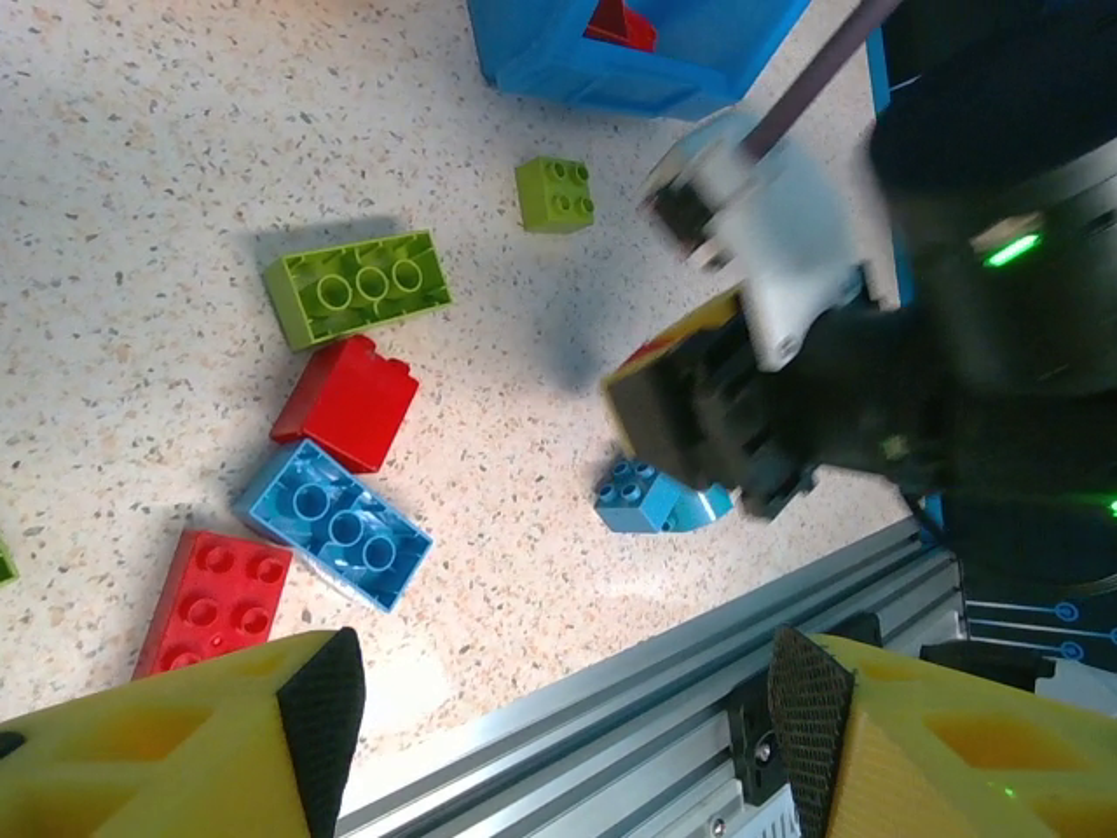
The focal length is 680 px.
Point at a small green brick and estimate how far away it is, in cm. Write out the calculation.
Position in the image: (555, 205)
Opposite edges: (555, 159), (555, 233)
Size in pixels = 233 - 159 = 74 px
Real size ≈ 3.5 cm
Distance = focal length × real size / size in pixels = 680 × 3.5 / 74 = 32.2 cm
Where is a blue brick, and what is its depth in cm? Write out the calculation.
Position in the image: (304, 501)
Opposite edges: (261, 471), (412, 572)
Size in pixels = √((412 - 261)² + (572 - 471)²) = 182 px
Real size ≈ 6.6 cm
Distance = focal length × real size / size in pixels = 680 × 6.6 / 182 = 24.7 cm
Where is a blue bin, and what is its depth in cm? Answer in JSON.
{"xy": [716, 44], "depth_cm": 37.0}
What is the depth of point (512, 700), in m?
0.307
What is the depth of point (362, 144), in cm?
28.2
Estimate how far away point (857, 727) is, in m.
0.068
